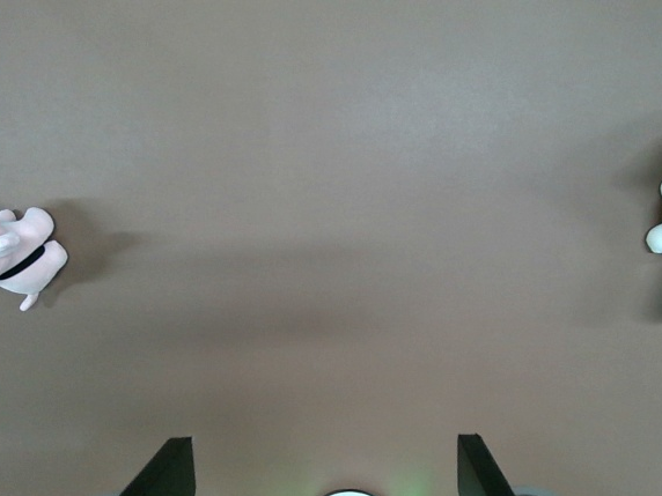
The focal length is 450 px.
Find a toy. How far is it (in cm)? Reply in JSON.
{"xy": [22, 260], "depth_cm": 58.0}
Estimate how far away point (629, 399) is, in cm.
68.4
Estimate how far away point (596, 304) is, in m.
0.651
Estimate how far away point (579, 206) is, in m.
0.619
